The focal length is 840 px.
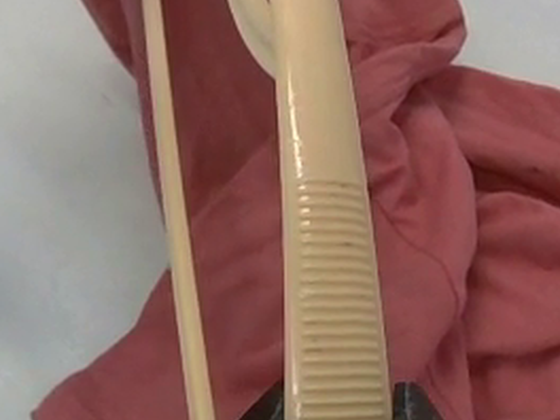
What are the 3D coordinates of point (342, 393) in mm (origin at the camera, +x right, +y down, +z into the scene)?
(9, 26, 116)

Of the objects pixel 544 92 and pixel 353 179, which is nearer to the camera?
pixel 353 179

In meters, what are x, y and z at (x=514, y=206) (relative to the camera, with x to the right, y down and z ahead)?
(0.109, -0.002, 0.381)

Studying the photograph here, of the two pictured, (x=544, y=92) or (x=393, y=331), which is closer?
(x=393, y=331)

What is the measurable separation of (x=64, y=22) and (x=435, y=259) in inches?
10.13

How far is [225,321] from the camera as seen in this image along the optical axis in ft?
1.193

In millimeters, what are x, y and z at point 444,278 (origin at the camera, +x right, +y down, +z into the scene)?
(69, 29, 344)

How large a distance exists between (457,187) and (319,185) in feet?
0.832

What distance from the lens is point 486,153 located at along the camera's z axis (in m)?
0.395

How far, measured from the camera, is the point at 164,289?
38.6 cm

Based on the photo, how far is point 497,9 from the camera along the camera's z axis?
0.481 m

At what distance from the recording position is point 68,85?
459 millimetres

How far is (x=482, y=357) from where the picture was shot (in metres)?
0.351

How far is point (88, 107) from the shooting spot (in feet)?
1.477

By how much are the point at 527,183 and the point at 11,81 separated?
27.2cm

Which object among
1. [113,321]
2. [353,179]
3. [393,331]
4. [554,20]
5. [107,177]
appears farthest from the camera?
[554,20]

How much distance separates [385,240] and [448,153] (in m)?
0.058

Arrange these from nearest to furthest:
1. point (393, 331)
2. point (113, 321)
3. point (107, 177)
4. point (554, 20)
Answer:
1. point (393, 331)
2. point (113, 321)
3. point (107, 177)
4. point (554, 20)

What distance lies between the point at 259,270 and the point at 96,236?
0.086 m

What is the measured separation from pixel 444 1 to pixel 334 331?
0.325 meters

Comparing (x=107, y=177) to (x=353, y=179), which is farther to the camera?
(x=107, y=177)

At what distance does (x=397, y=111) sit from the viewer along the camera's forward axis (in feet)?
1.324

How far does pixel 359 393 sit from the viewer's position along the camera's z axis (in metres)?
0.117
